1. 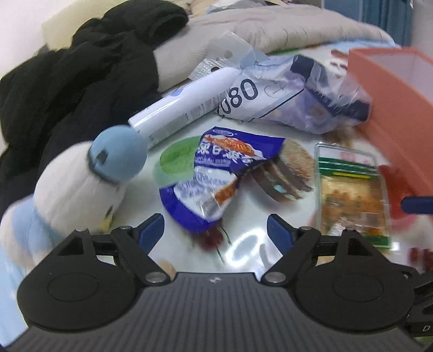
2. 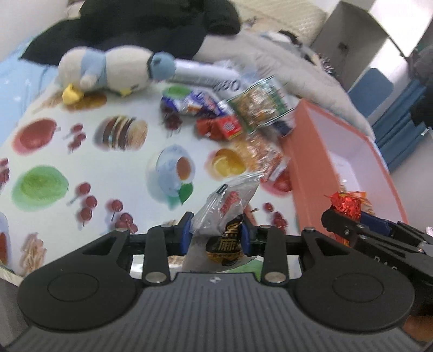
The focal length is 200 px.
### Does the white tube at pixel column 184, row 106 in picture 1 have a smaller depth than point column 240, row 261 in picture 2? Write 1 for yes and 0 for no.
0

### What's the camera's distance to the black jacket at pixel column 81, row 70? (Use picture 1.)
Approximately 30.9 cm

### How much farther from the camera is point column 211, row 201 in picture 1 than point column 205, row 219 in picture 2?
6.7 cm

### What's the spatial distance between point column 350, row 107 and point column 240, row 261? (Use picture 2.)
Approximately 102.2 cm

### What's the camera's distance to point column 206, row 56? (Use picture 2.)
Approximately 59.4 cm

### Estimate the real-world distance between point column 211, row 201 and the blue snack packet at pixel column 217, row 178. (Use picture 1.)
Approximately 2.8 cm

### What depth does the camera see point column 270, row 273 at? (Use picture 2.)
Approximately 6.2 cm

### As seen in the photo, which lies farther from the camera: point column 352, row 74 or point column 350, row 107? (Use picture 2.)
Point column 352, row 74

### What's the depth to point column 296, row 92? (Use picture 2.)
Approximately 72.7 cm

